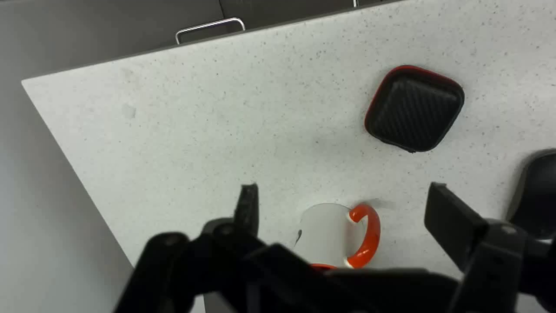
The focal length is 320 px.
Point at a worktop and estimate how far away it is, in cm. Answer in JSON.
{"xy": [195, 143], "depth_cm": 39.8}
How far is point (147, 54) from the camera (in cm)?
34.9
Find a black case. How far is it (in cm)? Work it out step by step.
Pixel: (415, 111)
Edge pixels: (375, 93), (452, 125)
Size in the image = sqrt((452 - 375)^2 + (125 - 93)^2) = 83 px
Real size: about 7.2 cm
Distance = focal length * real size / size in the image = 320 * 7.2 / 83 = 27.8 cm
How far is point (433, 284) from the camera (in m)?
0.091
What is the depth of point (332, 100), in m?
0.327
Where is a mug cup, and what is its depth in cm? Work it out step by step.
Pixel: (326, 231)
Edge pixels: (298, 236), (380, 234)
Size in the image = sqrt((380 - 298)^2 + (236 - 234)^2) = 82 px
Real size: about 9.4 cm
Distance = focal length * real size / size in the image = 320 * 9.4 / 82 = 36.7 cm
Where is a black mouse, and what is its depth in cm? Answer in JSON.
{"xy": [536, 195], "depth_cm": 31.5}
